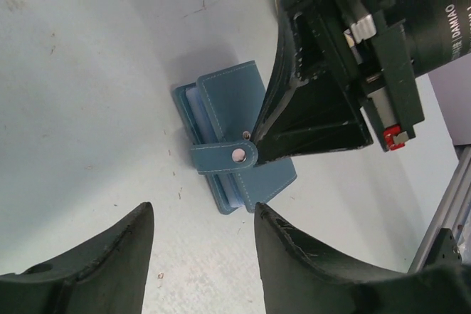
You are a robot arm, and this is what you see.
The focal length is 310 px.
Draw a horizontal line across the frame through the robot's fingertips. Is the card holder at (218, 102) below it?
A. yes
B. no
B

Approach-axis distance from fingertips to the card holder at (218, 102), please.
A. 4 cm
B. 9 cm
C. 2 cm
B

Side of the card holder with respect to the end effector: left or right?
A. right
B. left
A

